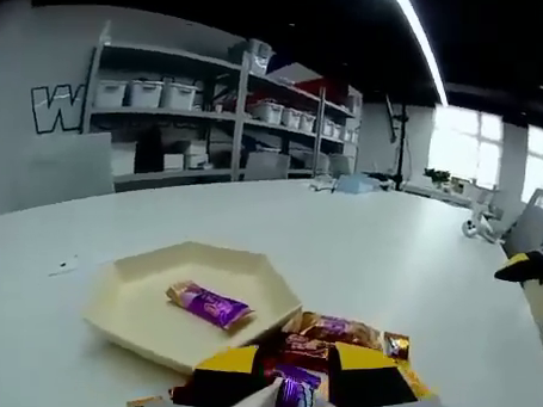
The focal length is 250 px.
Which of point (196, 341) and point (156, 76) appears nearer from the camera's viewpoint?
point (196, 341)

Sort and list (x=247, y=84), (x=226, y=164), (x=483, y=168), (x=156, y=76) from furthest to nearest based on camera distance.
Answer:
(x=483, y=168), (x=226, y=164), (x=247, y=84), (x=156, y=76)

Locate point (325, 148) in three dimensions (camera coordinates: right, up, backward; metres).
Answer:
(0.879, 0.930, -4.088)

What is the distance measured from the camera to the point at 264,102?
2.762 metres

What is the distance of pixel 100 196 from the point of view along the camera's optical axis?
0.770m

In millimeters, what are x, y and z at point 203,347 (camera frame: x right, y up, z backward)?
(-58, -114, -174)

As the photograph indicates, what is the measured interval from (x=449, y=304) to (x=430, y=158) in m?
5.280

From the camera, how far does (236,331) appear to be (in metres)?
0.200

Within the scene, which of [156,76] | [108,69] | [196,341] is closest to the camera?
[196,341]

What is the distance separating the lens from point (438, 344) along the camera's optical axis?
0.598 ft

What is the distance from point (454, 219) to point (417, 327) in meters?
0.898

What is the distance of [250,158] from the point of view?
100.08 inches

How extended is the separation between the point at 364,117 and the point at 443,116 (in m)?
1.765

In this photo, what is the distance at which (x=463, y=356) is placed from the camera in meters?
0.158

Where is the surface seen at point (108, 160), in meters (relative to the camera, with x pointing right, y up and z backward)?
(-0.637, 0.186, -0.826)

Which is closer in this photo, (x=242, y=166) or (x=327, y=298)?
(x=327, y=298)

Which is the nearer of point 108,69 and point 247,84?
point 108,69

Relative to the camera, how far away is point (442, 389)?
126 millimetres

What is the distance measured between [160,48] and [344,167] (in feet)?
8.308

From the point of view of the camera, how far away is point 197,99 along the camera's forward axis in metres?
2.660

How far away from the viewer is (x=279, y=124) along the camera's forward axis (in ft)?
9.682

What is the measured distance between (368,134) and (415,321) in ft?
17.797

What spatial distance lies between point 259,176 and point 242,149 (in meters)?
0.665
